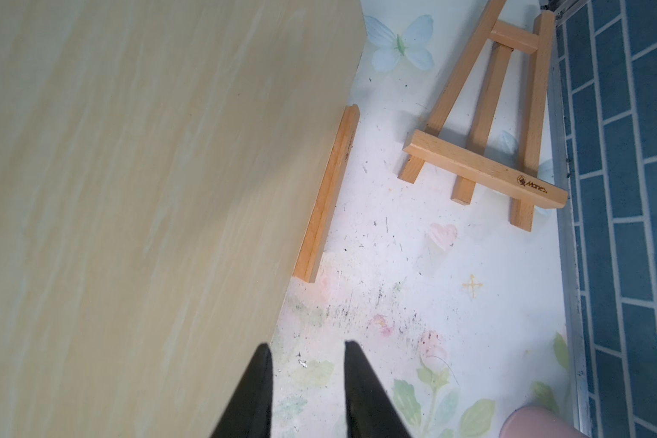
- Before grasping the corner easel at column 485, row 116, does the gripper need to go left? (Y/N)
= N
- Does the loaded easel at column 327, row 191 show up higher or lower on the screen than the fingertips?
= higher
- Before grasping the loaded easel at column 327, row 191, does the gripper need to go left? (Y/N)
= N
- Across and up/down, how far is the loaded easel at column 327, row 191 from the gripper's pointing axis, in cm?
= 2.7 to the right, 5.6 down
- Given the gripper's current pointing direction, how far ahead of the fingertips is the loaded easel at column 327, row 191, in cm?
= 22.5
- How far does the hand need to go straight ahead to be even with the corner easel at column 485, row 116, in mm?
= 331
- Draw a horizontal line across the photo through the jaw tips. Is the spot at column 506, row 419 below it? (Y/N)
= Y
